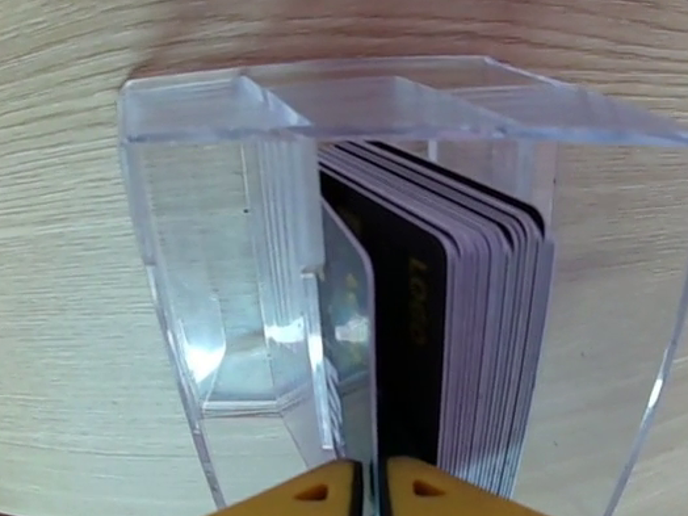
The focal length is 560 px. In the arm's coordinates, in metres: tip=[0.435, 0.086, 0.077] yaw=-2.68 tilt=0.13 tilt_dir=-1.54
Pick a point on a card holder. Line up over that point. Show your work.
Card holder: pixel (219, 146)
Where the gripper would land: (356, 294)
Error right in the image ≈ -0.034 m
Error up in the image ≈ 0.045 m
Image right, in the arm's axes = (cos(yaw), sin(yaw)) = (cos(-2.68), sin(-2.68)) = (-0.895, -0.445)
Image up, in the arm's axes = (-sin(yaw), cos(yaw)) = (0.445, -0.895)
Move = error right × image right + error up × image up = -0.034 × (-0.895, -0.445) + 0.045 × (0.445, -0.895) = (0.050, -0.025) m
Target = tip + move = (0.435, 0.086) + (0.050, -0.025) = (0.485, 0.061) m
Length of the move = √(0.050² + (-0.025)²) = 0.056 m
Lined up before the move (within 0.02 m)? 0.056 ≥ 0.02, so no
